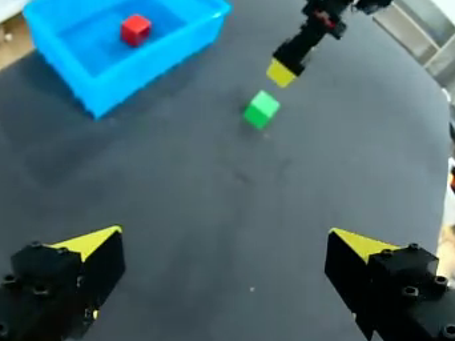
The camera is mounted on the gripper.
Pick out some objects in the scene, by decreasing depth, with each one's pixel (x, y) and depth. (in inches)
- green cube: [264, 107], 13.5 in
- red cube: [136, 29], 13.3 in

